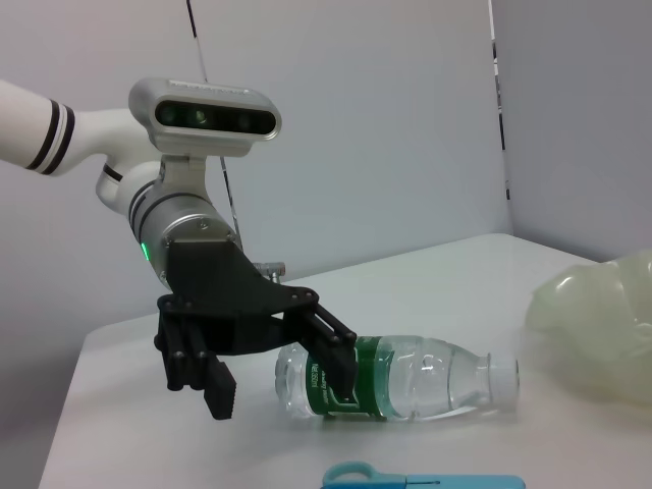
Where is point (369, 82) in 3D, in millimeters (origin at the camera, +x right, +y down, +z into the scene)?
(50, -224, 845)

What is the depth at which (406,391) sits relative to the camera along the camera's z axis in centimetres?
44.1

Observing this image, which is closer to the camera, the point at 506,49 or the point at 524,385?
the point at 524,385

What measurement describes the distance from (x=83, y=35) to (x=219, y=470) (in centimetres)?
56.6

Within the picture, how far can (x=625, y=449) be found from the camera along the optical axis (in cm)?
38.9

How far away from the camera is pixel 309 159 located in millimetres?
853

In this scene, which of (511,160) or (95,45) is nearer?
(95,45)

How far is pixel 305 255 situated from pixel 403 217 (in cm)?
15.6

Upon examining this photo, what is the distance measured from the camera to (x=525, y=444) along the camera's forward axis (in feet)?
1.349

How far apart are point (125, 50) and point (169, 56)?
52mm

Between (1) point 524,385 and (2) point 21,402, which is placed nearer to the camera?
(1) point 524,385

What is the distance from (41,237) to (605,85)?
0.700 m

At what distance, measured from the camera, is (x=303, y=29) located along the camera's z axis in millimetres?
811

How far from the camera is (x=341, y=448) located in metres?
0.443

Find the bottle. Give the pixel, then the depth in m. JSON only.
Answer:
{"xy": [408, 377], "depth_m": 0.442}

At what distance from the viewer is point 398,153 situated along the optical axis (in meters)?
0.878

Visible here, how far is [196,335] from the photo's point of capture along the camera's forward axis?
0.331 m

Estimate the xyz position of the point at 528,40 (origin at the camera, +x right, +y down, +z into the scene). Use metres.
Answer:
(0.248, -0.262, 0.792)
